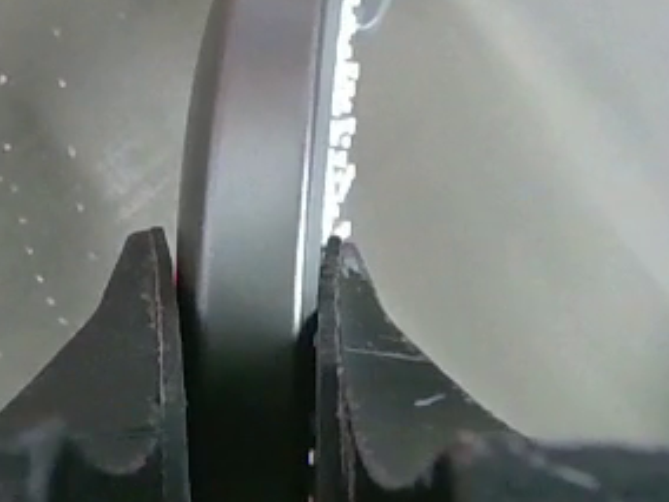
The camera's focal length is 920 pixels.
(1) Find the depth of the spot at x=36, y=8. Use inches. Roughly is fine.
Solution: 10
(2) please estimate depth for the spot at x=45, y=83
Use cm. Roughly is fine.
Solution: 26
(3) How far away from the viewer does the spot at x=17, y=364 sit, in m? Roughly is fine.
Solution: 0.25
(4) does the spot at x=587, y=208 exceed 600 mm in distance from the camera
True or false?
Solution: False.
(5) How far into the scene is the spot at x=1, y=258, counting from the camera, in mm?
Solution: 253
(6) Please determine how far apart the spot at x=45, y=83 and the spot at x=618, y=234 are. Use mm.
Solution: 242
